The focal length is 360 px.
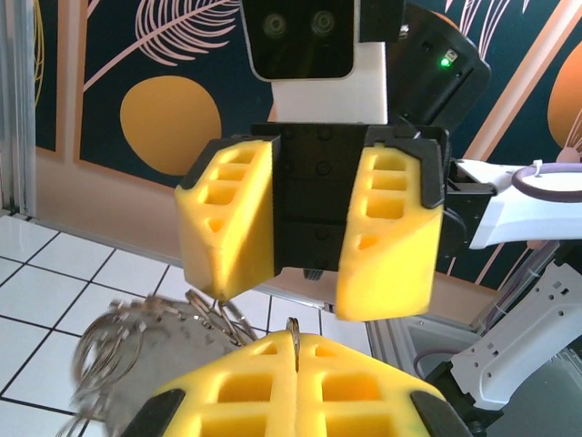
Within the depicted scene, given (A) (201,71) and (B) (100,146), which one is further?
(B) (100,146)

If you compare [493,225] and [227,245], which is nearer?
[227,245]

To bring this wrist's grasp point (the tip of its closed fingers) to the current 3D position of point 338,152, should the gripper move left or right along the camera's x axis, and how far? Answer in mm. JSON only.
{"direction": "right", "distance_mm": 20}

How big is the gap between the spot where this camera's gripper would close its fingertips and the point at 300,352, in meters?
0.016

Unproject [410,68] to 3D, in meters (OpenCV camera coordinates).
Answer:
(0.069, -0.086, 0.203)

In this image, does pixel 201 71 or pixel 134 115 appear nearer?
pixel 201 71

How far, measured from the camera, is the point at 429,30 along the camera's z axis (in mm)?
195

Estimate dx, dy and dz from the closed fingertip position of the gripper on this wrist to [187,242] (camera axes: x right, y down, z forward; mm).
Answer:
(-32, -27, 15)

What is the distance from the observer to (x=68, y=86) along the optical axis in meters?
0.597

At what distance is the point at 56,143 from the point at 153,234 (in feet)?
0.782

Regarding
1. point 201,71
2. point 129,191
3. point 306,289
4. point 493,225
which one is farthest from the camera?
point 306,289

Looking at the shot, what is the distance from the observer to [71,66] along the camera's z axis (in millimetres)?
581

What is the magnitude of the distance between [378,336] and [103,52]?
0.699 metres

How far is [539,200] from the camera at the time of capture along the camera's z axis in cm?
27.2

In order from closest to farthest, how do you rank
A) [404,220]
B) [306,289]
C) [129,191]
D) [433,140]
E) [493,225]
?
[404,220], [433,140], [493,225], [129,191], [306,289]

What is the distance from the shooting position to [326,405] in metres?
0.060

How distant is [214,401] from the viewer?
2.56 inches

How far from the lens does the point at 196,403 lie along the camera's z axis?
6.1 centimetres

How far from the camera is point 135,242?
748 mm

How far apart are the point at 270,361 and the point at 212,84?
590 millimetres

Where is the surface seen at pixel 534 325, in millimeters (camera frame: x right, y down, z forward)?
(274, 117, 398)

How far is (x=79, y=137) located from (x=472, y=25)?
0.678 metres

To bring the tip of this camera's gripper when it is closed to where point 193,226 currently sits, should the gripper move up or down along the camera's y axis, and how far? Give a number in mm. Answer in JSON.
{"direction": "up", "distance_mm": 33}

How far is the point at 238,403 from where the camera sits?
61 mm

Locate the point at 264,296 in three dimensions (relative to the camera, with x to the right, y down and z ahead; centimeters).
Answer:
(-4.8, 14.5, 68.9)

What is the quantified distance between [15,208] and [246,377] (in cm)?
80.1

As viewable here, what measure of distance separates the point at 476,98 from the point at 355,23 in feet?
0.434
